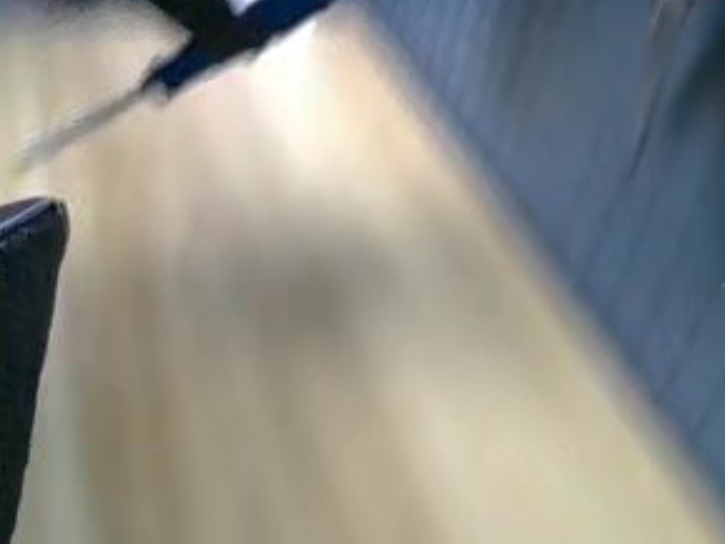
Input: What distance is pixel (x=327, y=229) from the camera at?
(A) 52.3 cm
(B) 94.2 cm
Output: (A)
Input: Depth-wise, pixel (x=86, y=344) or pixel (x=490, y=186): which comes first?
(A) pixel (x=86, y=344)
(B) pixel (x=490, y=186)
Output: (A)
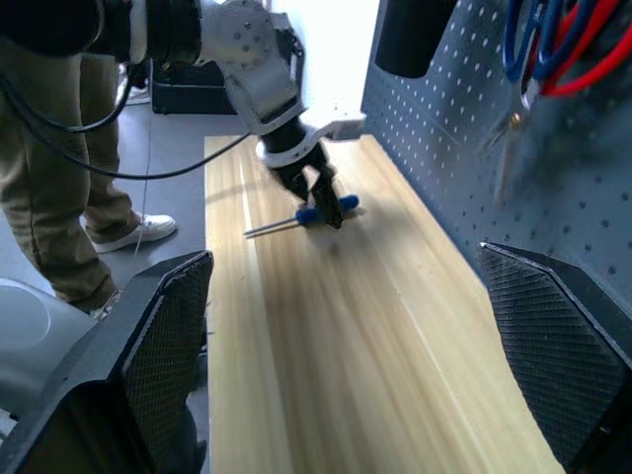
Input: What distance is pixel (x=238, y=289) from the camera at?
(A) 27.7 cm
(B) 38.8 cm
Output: (B)
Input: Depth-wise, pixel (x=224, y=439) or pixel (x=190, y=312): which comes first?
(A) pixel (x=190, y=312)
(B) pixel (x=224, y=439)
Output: (A)
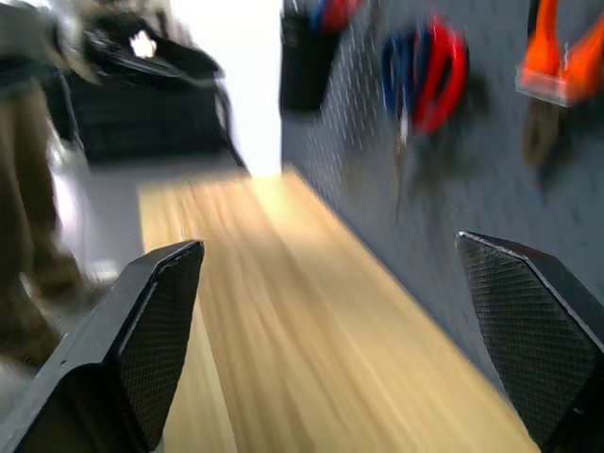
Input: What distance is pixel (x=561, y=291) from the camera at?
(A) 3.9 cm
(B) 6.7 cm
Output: (B)
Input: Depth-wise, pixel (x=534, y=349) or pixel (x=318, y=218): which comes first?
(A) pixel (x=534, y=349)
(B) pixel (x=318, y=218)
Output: (A)
